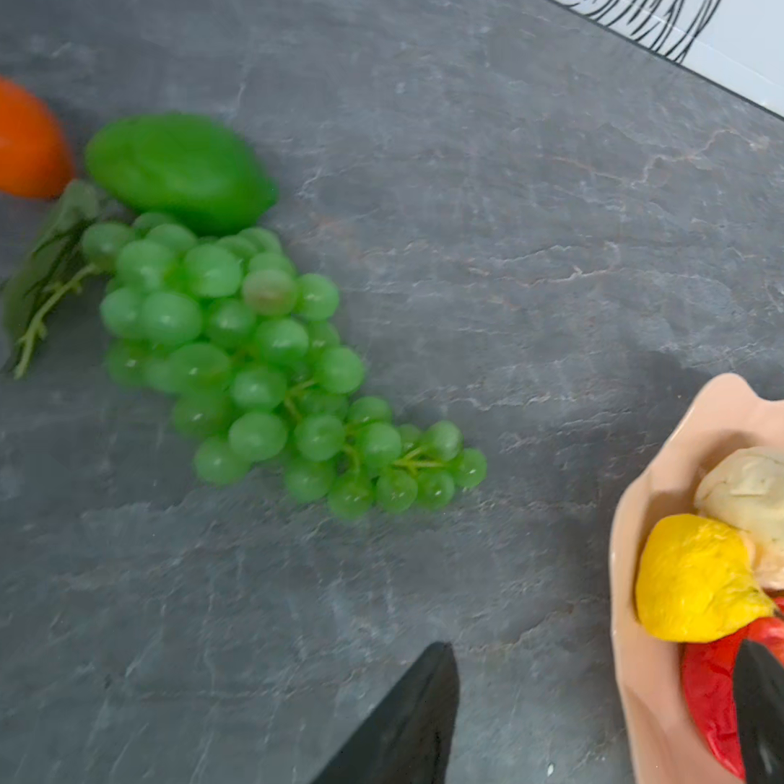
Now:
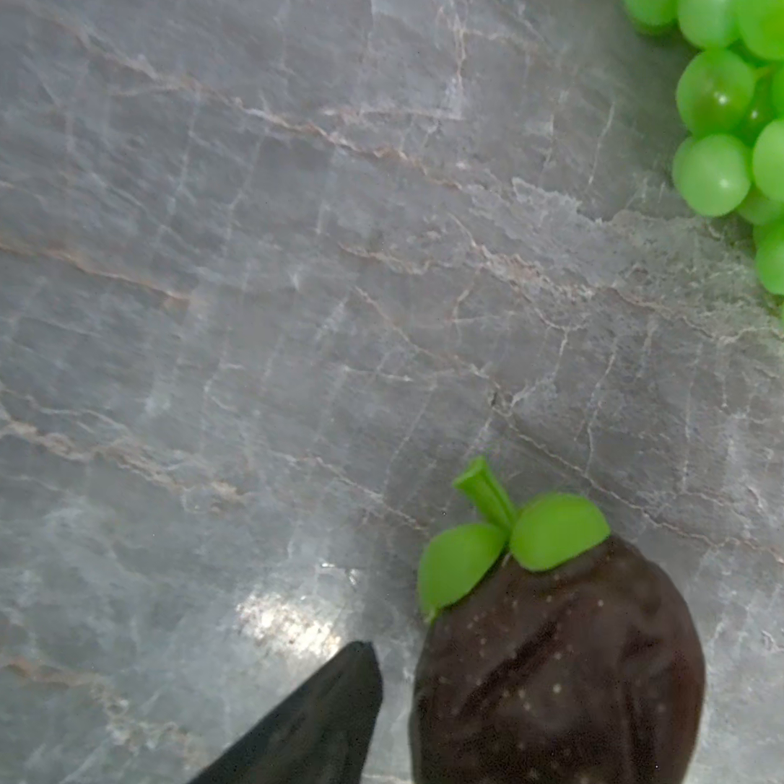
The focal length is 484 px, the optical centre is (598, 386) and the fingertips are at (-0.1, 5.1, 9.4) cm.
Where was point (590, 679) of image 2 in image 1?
out of view
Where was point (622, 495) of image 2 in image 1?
[250, 690]
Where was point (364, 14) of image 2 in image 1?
out of view
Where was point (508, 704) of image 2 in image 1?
out of view
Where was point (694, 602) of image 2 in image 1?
[338, 733]
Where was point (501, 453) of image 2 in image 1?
[126, 718]
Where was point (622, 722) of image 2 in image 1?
out of view
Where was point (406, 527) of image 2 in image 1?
out of view
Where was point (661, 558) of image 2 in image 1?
[299, 718]
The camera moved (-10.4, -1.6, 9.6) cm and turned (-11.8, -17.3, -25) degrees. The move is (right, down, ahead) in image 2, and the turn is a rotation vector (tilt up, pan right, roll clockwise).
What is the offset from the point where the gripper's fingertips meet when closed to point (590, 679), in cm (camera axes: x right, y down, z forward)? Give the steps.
In image 1: out of view, so can't triangulate
Estimated depth ≈ 8.7 cm
Right of the camera ≈ -0.1 cm
Down from the camera ≈ 4.9 cm
From the fingertips = (right, down, depth) − fingertips = (-0.1, 4.9, 8.7) − (-0.1, 5.1, 9.4) = (0.0, -0.2, -0.7) cm
If I closed now, would that point be between the fingertips? yes
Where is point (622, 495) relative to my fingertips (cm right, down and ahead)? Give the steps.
In image 1: (250, 690)
Lens distortion: small
Without the rotation = (250, 690) rotated by (11.8, 17.3, 25) degrees = (396, 427)
Disparity in x = 396 − 622 = -226 px
Pixels from centre = 396 − 598 = -202 px
Depth = (focal length × move right − pixels from centre × move ahead) / disparity = (484 × (-10.4) − (-202) × 9.6) / (-226) = (-5033.6 − (-1939.2)) / (-226) = -3094.4 / (-226) = 13.7 cm
Right of the camera ≈ 0.7 cm
Down from the camera ≈ 2.9 cm
From the fingertips = (right, down, depth) − fingertips = (0.7, 2.9, 13.7) − (-0.1, 5.1, 9.4) = (0.8, -2.2, 4.3) cm
If I closed now, would that point be between the fingertips? no
